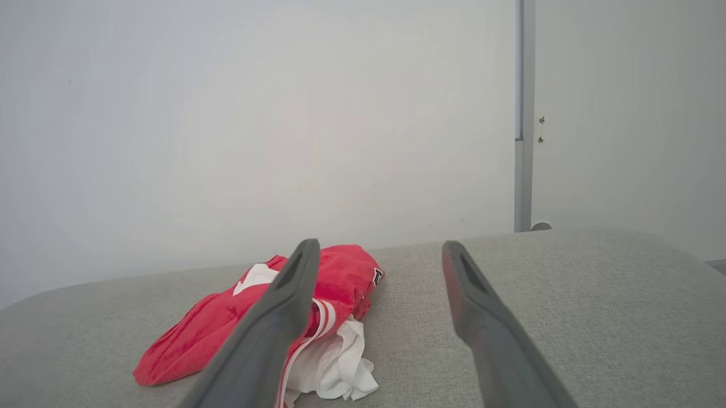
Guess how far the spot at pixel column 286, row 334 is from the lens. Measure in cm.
8.5 centimetres.
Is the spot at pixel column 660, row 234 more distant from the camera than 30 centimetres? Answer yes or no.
Yes.
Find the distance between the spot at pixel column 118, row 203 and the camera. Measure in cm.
63.6 centimetres.
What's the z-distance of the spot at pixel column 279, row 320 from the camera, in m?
0.084 metres.
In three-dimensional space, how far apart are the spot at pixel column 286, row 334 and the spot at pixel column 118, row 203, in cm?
72.7 centimetres.
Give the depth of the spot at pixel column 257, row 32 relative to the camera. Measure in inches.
20.1 inches.
